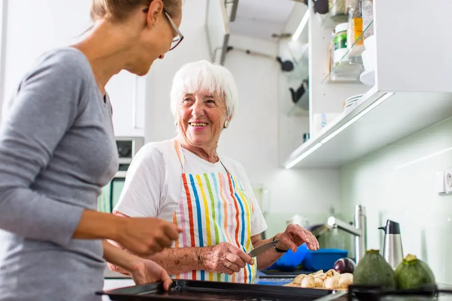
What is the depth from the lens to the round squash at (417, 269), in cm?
91.8
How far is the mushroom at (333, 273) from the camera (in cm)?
160.0
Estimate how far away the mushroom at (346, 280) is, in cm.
146.9
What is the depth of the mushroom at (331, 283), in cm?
149.0
